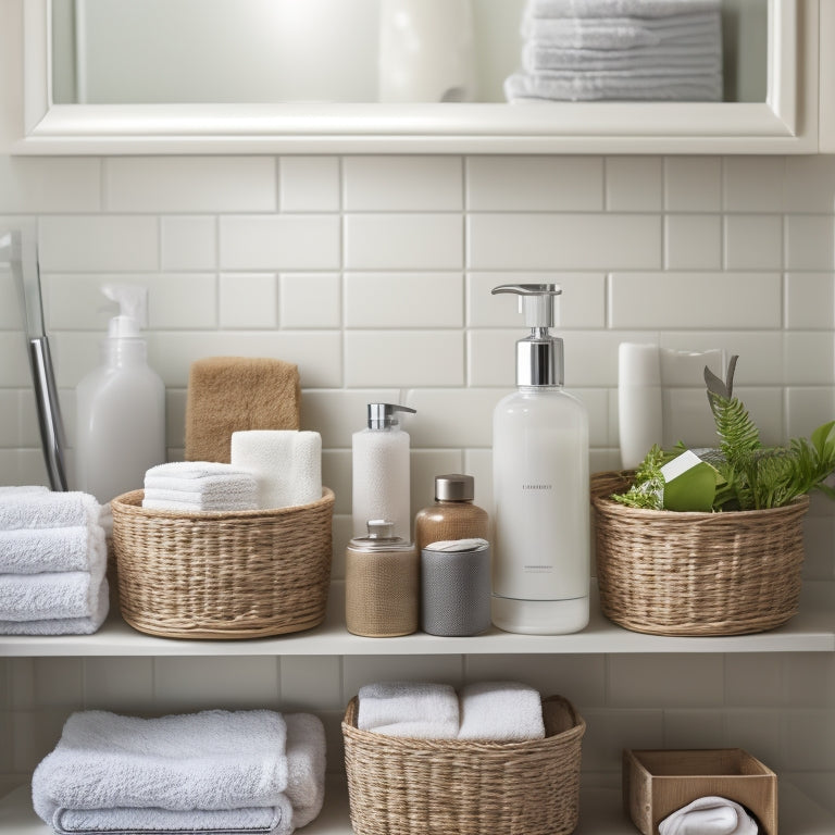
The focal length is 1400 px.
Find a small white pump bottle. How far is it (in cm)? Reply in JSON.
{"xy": [541, 486], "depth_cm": 99.8}
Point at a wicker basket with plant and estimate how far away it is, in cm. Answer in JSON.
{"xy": [709, 528], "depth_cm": 97.5}
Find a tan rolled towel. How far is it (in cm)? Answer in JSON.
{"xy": [237, 402], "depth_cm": 107.6}
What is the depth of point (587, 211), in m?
1.107
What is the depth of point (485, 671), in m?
1.112
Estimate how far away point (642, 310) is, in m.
1.111
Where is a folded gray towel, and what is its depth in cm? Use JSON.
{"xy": [164, 762], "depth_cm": 99.4}
